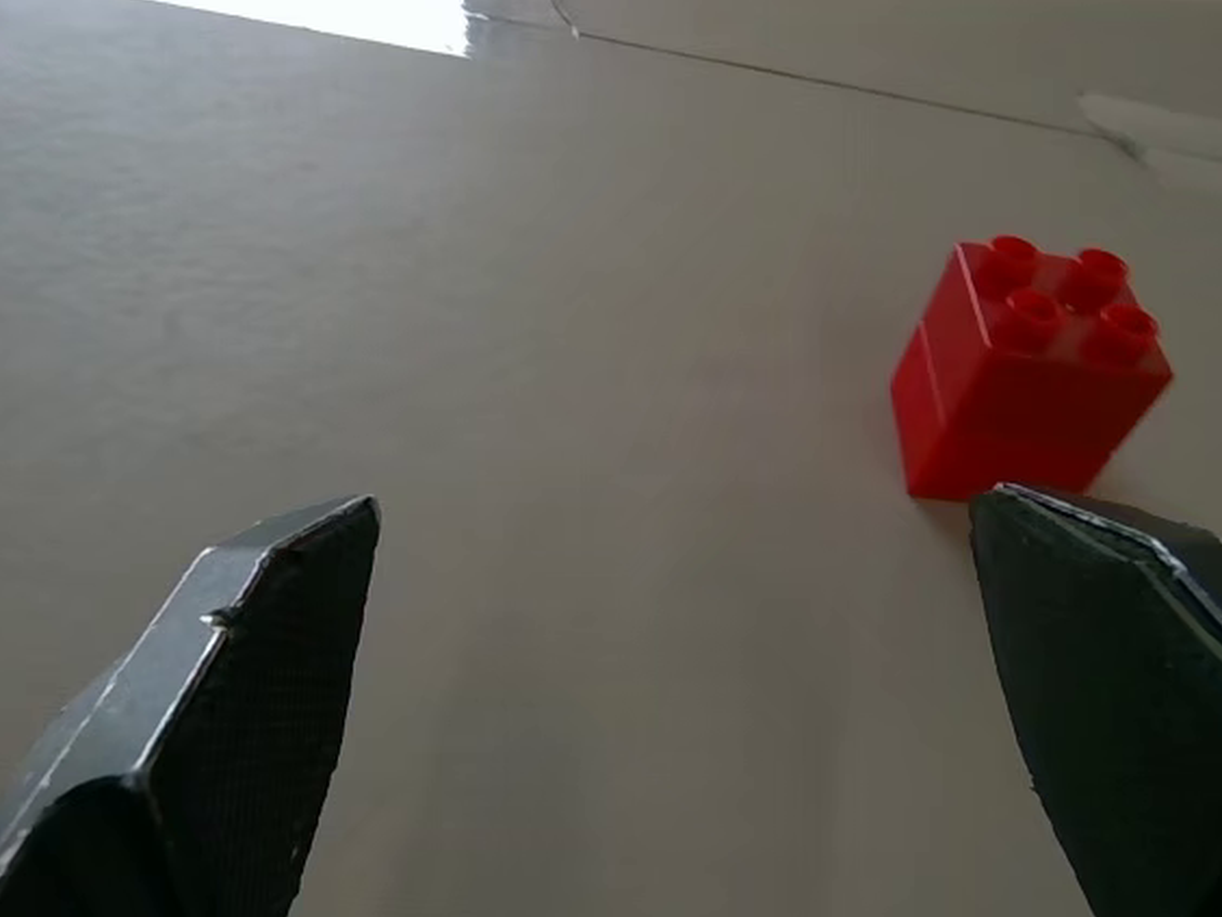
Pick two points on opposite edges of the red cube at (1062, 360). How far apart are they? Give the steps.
Real span: about 4.9 cm
Edges: (893, 376), (1165, 351)
Span in pixels = sqrt((1165 - 893)^2 + (376 - 351)^2) = 273 px
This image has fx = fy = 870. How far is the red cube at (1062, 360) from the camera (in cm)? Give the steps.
Distance from the camera = focal length * real span / span in pixels = 870 * 4.9 / 273 = 15.6 cm
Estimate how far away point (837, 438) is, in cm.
17.5
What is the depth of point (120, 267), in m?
0.186
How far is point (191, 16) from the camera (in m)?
0.275
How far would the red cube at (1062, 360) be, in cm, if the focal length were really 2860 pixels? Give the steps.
Distance from the camera = focal length * real span / span in pixels = 2860 * 4.9 / 273 = 51.3 cm
